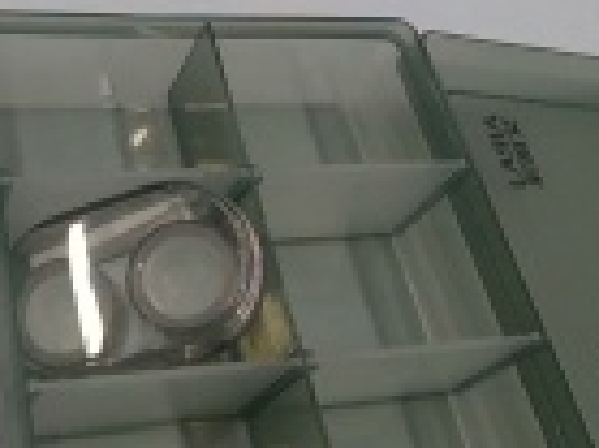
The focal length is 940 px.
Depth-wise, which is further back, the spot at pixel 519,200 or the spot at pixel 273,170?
The spot at pixel 519,200.

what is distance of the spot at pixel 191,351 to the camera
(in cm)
Approximately 21.6 cm.

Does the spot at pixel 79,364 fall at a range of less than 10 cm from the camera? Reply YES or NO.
NO.

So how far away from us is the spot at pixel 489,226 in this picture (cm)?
Approximately 25.9 cm.

